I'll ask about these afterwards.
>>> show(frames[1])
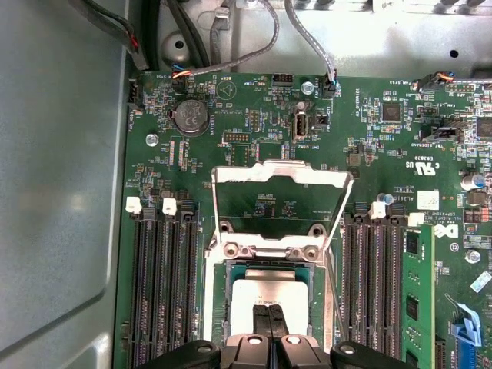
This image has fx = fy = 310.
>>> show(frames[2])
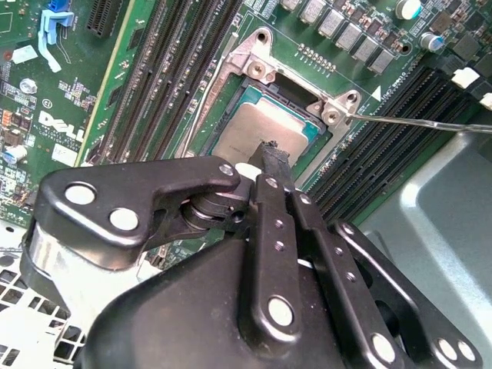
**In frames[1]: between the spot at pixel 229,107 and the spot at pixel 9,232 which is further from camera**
The spot at pixel 229,107

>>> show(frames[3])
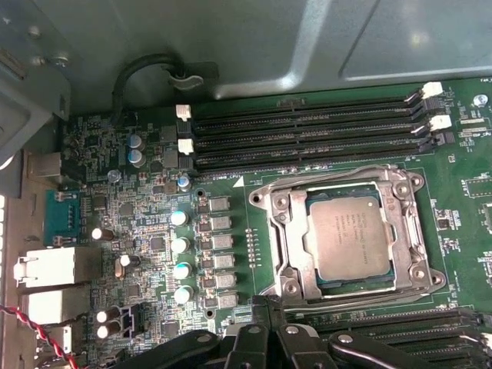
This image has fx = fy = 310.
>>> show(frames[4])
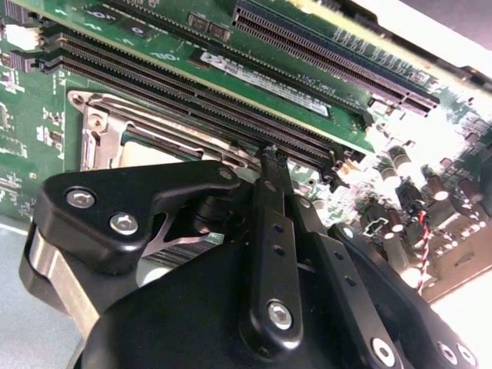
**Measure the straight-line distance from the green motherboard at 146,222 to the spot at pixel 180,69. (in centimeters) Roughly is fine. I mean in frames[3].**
9 cm

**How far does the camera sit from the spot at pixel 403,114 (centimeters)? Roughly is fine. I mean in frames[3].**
18 cm

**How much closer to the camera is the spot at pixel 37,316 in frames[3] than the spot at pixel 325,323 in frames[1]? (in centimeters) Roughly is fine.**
4 cm

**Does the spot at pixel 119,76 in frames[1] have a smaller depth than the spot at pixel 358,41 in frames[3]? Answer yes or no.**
No

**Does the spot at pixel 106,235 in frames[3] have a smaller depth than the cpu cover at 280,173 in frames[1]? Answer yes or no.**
No

